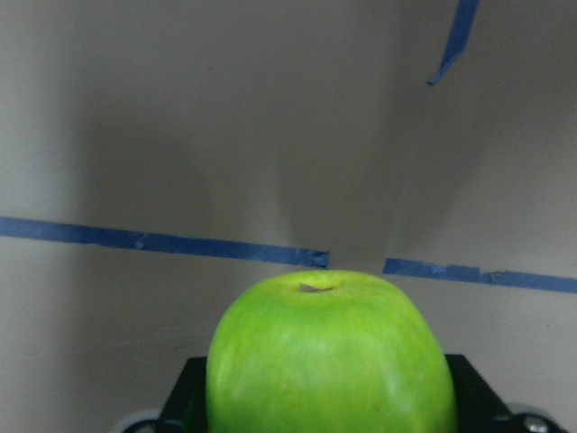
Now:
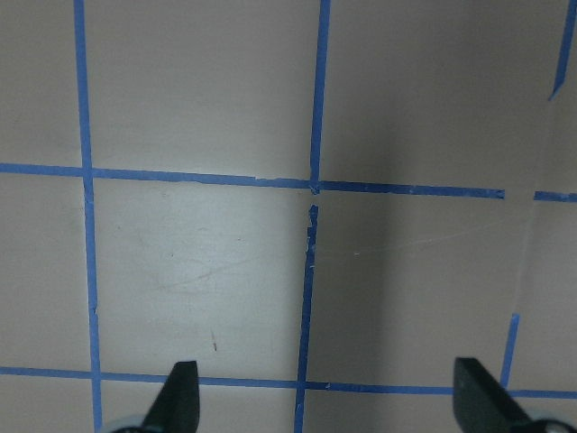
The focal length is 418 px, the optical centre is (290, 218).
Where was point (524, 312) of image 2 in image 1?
out of view
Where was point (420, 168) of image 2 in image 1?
[159, 198]
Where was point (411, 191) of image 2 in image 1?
[142, 243]
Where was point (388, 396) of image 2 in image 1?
out of view
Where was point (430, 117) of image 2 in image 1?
[176, 93]
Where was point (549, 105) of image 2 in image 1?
[427, 96]
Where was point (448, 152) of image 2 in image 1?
[218, 170]
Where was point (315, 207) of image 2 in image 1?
out of view
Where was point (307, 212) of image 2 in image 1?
out of view
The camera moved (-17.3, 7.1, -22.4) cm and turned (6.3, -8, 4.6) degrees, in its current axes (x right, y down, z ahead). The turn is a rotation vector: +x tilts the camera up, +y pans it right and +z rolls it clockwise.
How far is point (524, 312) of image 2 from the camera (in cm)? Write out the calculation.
Same point in image 1: out of view, so can't triangulate
Depth: about 47.8 cm
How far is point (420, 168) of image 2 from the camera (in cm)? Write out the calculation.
Same point in image 1: (159, 198)
Lens distortion: small
With the camera's turn undone = (159, 198) rotated by (-6.3, 8, -4.6) degrees = (221, 252)
Shift in x = 221 - 420 = -199 px
Pixels from centre = 221 - 290 = -69 px
Depth = (focal length * move right - pixels from centre * move ahead) / shift = (418 * (-17.3) - (-69) * (-22.4)) / (-199) = (-7231.4 - 1545.6) / (-199) = -8777 / (-199) = 44.1 cm
